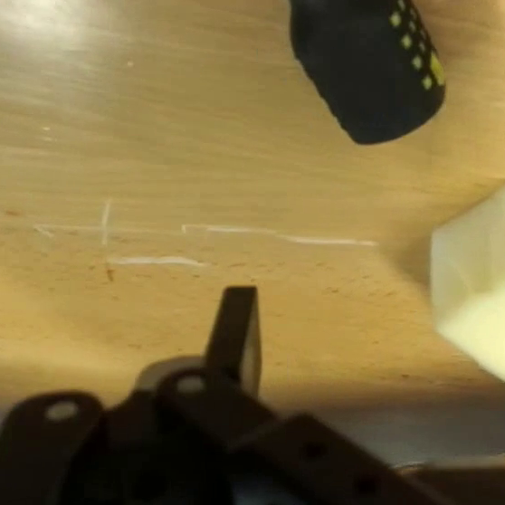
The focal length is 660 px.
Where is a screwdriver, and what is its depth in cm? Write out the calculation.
Location: (367, 52)
Edge pixels: (300, 64), (417, 10)
Size in the image = √((417 − 300)² + (64 − 10)²) = 129 px
Real size ≈ 3.1 cm
Depth = focal length × real size ÷ size in the image = 660 × 3.1 ÷ 129 = 15.9 cm
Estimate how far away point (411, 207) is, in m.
0.237
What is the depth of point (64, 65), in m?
0.210
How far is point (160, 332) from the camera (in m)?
0.305
